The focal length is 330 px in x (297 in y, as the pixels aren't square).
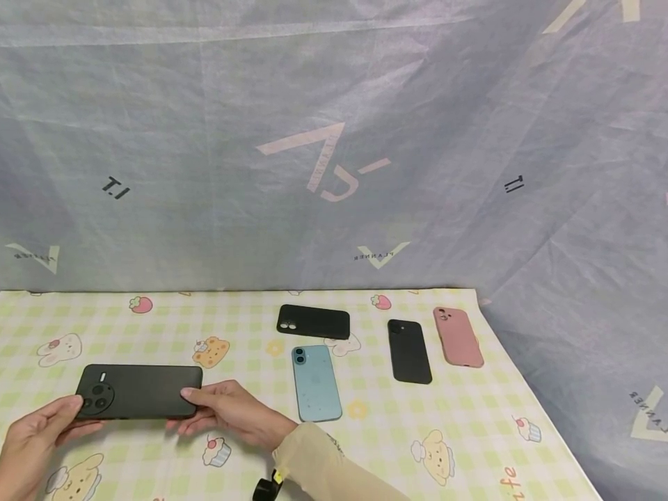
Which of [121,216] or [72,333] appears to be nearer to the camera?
[121,216]

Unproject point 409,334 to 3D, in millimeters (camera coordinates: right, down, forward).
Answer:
(156, 192, 693)

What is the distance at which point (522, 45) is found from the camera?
1.372ft

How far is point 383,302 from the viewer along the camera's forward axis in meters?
0.757

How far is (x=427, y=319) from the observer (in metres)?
0.734

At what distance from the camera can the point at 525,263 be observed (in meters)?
0.680

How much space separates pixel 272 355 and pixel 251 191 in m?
0.344

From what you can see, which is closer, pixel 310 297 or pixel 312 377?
pixel 312 377

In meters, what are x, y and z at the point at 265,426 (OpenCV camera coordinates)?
(-0.091, 0.259, 0.432)

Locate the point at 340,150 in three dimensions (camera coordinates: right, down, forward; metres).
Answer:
(0.007, -0.149, 0.439)

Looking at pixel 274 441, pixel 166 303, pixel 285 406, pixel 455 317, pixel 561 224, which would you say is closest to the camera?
pixel 274 441

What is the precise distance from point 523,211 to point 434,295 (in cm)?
28.5

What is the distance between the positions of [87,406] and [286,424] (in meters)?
0.271

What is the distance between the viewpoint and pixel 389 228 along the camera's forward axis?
0.635 m

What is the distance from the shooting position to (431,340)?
693 mm

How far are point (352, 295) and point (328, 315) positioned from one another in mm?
93

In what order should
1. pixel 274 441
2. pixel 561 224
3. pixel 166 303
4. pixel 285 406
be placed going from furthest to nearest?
pixel 166 303
pixel 561 224
pixel 285 406
pixel 274 441

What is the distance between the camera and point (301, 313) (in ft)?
2.264

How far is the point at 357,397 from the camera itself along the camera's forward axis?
0.571 m

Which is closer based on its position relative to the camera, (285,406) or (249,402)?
(249,402)

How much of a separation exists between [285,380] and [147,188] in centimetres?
41.5

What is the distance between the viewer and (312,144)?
427mm

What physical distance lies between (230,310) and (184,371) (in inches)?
7.90
